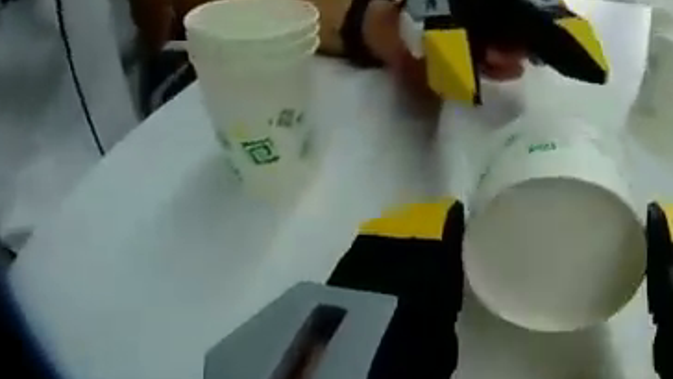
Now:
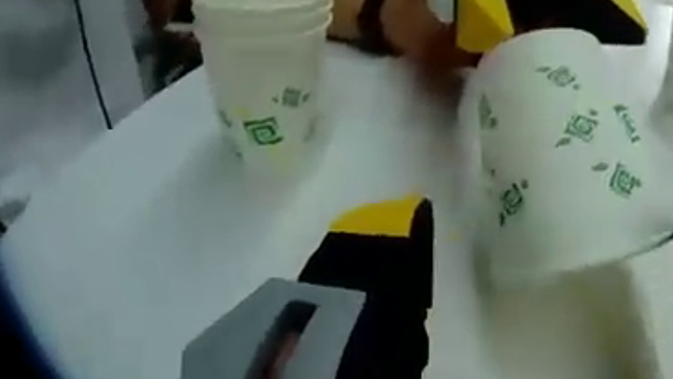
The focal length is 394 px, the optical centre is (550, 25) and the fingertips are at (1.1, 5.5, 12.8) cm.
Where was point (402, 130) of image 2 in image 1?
[389, 143]
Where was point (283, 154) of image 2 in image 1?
[280, 172]
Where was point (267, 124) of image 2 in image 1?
[263, 144]
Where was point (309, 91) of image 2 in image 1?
[302, 111]
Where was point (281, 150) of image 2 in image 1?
[278, 169]
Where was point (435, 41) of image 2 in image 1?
[410, 64]
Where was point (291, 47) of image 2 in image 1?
[283, 70]
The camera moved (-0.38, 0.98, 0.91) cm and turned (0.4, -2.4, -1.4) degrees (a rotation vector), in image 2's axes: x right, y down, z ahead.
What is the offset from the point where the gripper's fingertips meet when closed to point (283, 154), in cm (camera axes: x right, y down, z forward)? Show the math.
Same point in image 1: (280, 172)
Lens distortion: too large to triangulate
Depth ≈ 14.3 cm
Right of the camera ≈ -12.3 cm
Down from the camera ≈ 5.9 cm
From the fingertips = (right, down, depth) - fingertips = (-12.3, 5.9, 14.3) - (1.1, 5.5, 12.8) = (-13.4, 0.4, 1.5) cm
Between the fingers? no
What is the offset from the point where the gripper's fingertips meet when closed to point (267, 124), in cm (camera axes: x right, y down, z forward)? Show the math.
Same point in image 1: (263, 144)
Lens distortion: too large to triangulate
Depth ≈ 13.4 cm
Right of the camera ≈ -12.3 cm
Down from the camera ≈ 4.3 cm
From the fingertips = (right, down, depth) - fingertips = (-12.3, 4.3, 13.4) - (1.1, 5.5, 12.8) = (-13.4, -1.2, 0.6) cm
Between the fingers? no
